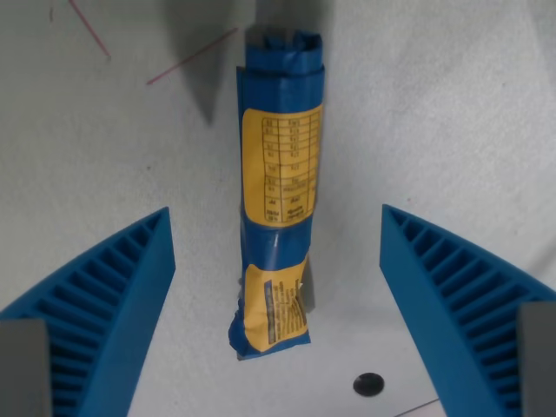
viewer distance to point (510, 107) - 23.6 centimeters
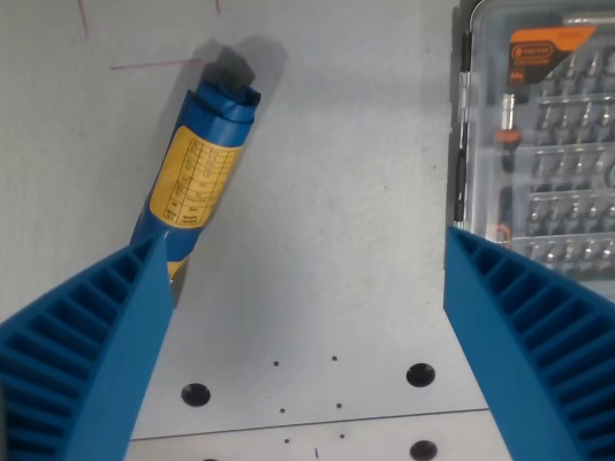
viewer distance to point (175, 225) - 35.1 centimeters
